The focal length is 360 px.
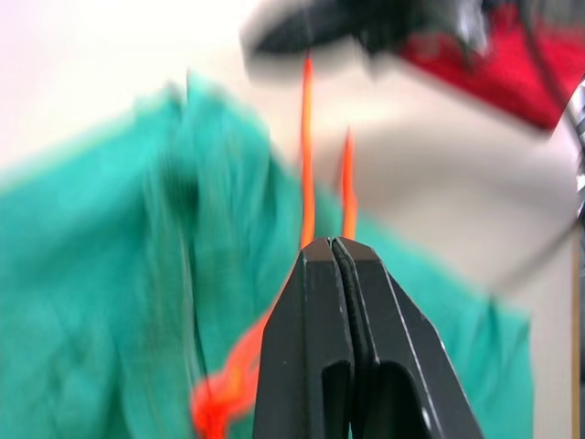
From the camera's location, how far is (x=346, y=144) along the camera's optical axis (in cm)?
27.8

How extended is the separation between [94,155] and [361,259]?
201mm

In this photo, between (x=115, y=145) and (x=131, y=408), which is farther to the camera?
(x=115, y=145)

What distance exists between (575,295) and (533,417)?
94mm

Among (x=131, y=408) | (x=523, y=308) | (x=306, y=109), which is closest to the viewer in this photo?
(x=131, y=408)

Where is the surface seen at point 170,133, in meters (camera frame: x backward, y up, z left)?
(-0.241, 0.057, 0.080)

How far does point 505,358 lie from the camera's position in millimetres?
186

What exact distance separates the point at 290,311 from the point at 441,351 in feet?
0.089

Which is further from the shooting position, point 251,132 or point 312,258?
point 251,132

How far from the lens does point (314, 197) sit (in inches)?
9.05

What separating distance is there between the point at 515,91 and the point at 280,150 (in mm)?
245

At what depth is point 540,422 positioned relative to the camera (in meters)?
0.173

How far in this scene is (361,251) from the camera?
80 millimetres

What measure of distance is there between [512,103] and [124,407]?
391 mm

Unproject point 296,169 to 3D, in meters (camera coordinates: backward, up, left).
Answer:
(-0.246, 0.034, -0.005)

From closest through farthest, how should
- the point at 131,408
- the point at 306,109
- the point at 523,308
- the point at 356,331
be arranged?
the point at 356,331, the point at 131,408, the point at 523,308, the point at 306,109

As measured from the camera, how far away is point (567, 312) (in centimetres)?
21.4

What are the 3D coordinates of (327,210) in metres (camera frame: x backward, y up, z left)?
(-0.224, 0.005, -0.023)

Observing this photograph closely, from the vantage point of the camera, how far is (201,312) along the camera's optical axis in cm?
16.4

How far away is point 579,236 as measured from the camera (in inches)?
10.31

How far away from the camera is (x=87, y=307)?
162mm

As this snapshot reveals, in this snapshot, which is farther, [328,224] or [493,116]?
[493,116]

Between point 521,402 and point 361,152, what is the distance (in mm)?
183
